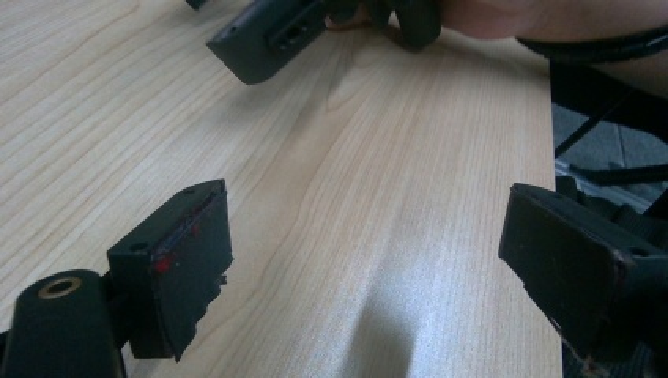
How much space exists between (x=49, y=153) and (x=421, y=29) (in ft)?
0.663

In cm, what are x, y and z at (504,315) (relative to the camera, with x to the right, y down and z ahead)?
(6.7, 5.0, 13.4)

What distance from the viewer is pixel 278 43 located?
0.127 meters

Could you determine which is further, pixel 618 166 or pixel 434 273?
pixel 618 166

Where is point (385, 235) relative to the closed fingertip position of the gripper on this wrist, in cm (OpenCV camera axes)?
(1.2, 1.2, 3.1)

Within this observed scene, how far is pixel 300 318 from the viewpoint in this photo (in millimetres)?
118

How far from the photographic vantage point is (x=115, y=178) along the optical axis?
134 mm

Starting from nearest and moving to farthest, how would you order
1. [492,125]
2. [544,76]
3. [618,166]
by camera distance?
[492,125] < [544,76] < [618,166]

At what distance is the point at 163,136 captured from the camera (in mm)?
151

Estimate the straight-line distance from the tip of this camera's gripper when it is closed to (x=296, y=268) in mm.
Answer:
35

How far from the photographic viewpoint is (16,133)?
0.448 ft

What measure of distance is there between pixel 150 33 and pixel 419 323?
0.200m

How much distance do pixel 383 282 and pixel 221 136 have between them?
9.7cm

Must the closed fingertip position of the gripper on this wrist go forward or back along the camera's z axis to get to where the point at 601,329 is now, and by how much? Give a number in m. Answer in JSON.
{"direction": "back", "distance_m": 0.048}

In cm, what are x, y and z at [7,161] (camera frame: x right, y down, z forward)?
(-12.4, -1.1, 12.9)

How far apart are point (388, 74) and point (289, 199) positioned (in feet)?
0.372

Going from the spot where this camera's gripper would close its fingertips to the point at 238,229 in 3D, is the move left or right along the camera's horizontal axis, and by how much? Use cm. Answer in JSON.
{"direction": "left", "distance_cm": 4.7}

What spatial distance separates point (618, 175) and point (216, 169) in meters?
1.275

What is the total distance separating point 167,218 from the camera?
75mm

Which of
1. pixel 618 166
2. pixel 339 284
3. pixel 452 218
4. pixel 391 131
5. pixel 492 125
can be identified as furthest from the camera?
pixel 618 166

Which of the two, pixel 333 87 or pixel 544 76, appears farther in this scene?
pixel 544 76

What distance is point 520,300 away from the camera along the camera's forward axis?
14.0 centimetres

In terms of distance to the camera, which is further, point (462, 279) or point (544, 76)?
point (544, 76)

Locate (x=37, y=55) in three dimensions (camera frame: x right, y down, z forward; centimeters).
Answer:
(-14.2, -6.4, 16.2)

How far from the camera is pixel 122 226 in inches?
4.87

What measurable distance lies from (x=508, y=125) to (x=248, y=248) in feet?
0.557

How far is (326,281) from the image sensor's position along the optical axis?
12.8cm
